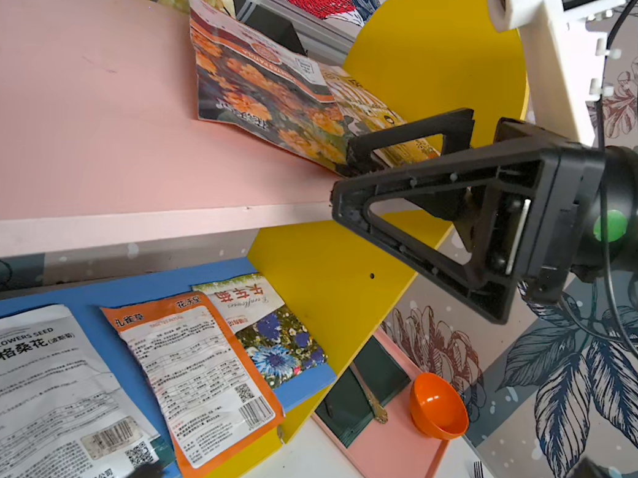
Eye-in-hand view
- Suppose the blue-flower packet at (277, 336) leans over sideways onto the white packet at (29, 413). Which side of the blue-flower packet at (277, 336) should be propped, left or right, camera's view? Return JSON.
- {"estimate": "left"}
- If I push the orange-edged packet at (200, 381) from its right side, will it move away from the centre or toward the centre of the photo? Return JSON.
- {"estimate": "away from the centre"}
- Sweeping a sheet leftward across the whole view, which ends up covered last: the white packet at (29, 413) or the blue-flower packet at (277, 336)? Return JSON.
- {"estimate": "the white packet"}
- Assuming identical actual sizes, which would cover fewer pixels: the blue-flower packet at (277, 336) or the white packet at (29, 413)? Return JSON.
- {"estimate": "the blue-flower packet"}
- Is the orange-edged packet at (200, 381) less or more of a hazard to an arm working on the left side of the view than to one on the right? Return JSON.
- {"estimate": "more"}
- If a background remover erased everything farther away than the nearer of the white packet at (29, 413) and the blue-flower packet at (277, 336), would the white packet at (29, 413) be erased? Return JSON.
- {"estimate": "no"}
